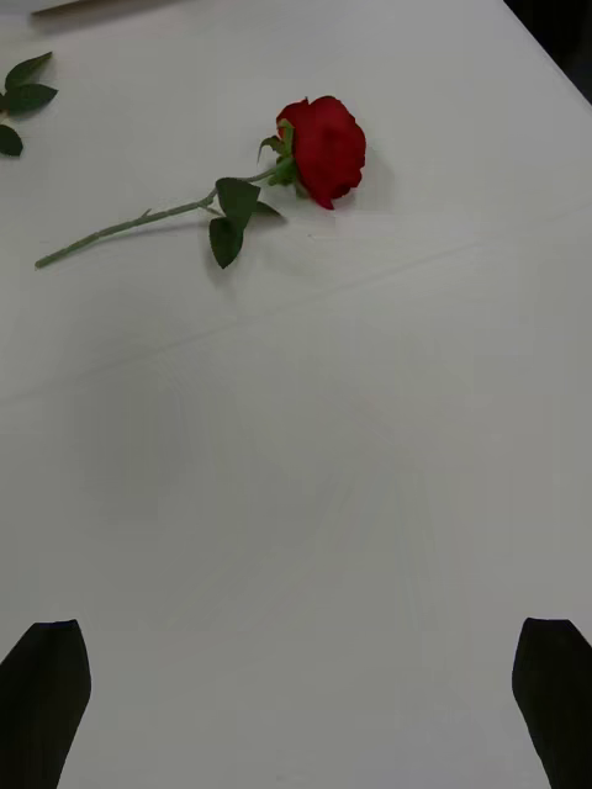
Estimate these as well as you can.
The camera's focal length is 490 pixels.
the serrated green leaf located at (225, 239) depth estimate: 406 millimetres.
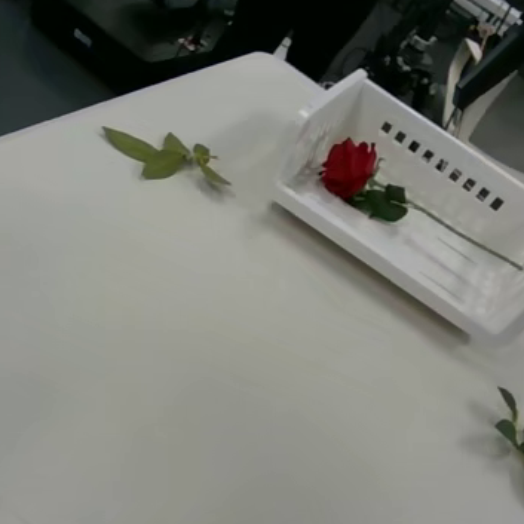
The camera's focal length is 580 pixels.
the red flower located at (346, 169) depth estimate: 770 millimetres.
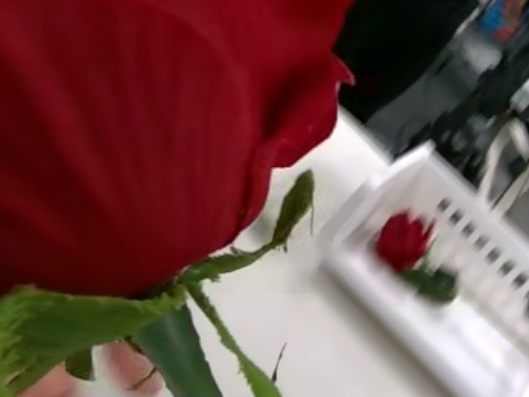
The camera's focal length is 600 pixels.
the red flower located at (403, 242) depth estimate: 758 millimetres.
